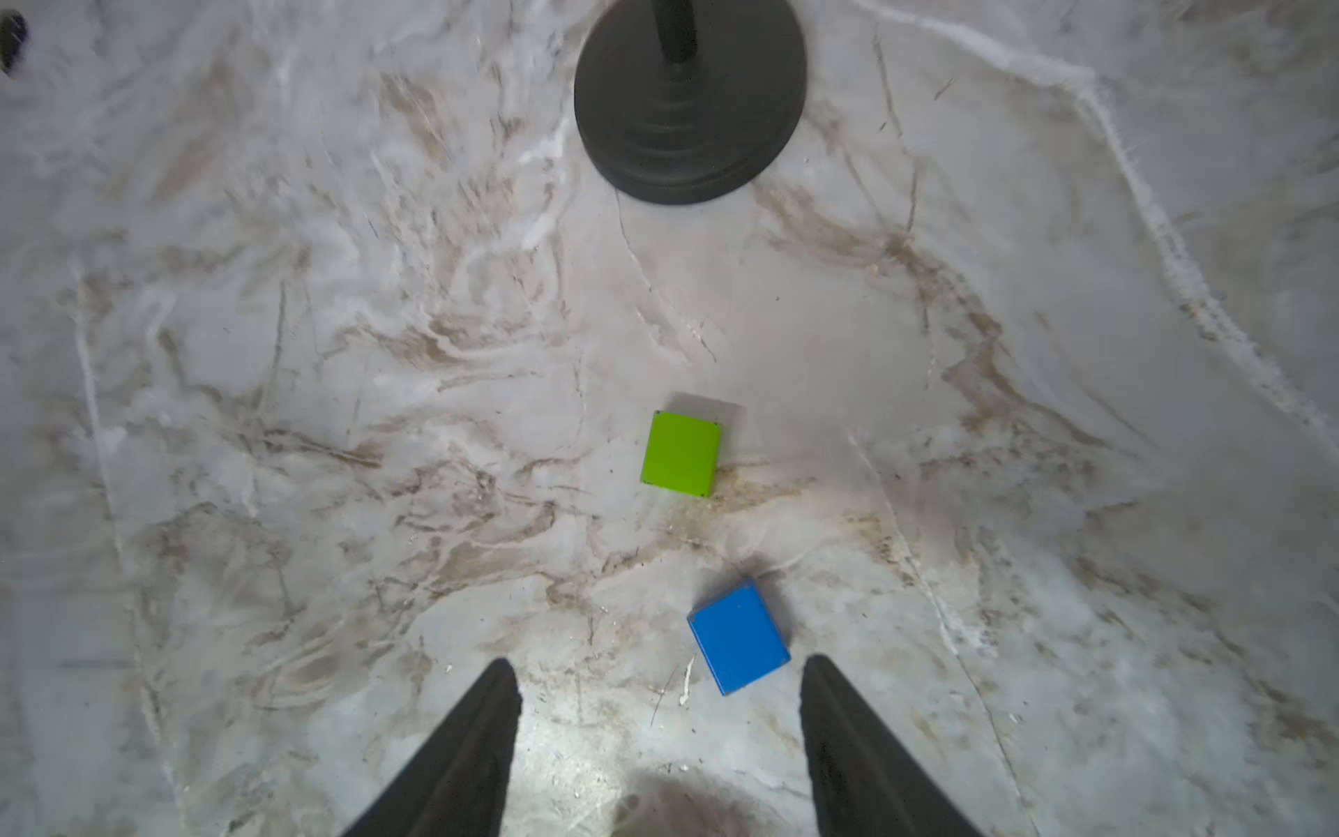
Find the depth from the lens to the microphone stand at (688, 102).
21.8 cm.
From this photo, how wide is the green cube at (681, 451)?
3.0 cm.
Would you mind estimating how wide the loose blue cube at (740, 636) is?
3.0 cm.
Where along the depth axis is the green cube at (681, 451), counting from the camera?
19.6 cm.
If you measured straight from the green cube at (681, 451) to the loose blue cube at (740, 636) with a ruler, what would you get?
7.1 cm.
